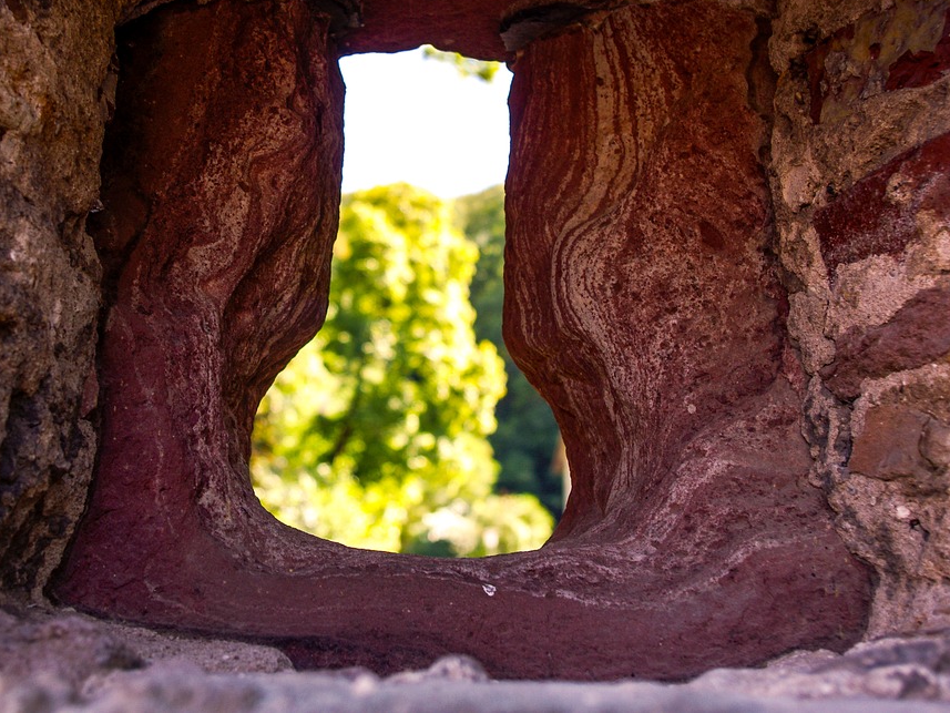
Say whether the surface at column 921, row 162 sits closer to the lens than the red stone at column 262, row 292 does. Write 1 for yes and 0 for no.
1
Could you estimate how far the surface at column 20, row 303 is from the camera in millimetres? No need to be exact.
About 758 millimeters.
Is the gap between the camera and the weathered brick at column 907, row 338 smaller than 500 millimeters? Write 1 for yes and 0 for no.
0
